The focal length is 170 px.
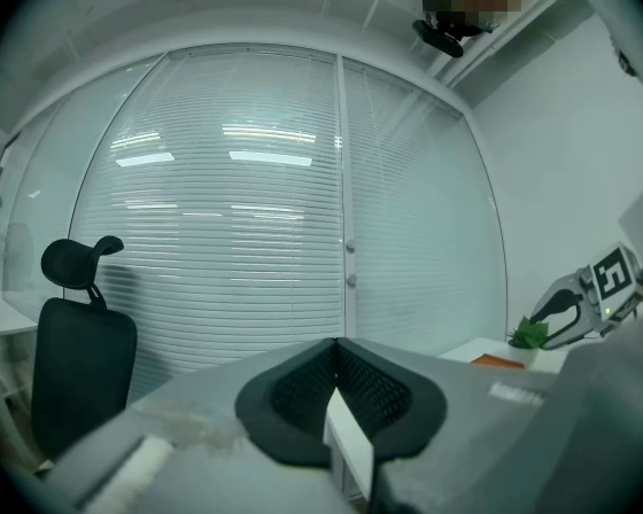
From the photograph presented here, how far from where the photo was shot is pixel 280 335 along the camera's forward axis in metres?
0.47

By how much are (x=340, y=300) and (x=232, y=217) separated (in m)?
0.40

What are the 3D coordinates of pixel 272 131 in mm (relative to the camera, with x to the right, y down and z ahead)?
(-173, -436, 508)

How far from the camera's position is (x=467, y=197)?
0.72 metres

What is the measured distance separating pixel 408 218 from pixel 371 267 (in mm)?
251

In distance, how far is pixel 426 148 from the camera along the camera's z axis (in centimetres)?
67.6

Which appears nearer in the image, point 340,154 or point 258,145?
point 258,145

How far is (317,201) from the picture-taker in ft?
1.72

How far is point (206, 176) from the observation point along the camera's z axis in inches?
17.66

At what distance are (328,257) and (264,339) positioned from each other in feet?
0.99

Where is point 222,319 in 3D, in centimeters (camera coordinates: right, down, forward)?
(-27.7, 17.7, 43.8)

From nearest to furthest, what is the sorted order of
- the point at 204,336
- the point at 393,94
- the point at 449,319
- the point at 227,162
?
1. the point at 204,336
2. the point at 227,162
3. the point at 449,319
4. the point at 393,94

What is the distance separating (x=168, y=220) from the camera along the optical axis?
41.4 cm

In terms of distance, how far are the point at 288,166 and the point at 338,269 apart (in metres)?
0.36

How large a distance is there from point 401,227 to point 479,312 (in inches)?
25.48

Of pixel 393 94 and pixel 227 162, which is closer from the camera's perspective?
pixel 227 162

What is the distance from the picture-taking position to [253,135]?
49.1cm

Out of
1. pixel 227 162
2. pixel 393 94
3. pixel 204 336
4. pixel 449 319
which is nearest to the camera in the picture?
pixel 204 336

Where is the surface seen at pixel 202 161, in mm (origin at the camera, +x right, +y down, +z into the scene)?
(-383, -301, 447)

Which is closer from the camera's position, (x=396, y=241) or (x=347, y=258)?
(x=347, y=258)

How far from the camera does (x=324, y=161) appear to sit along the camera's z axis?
1.772 ft

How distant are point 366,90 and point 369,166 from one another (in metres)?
0.51

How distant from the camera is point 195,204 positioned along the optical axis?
438mm
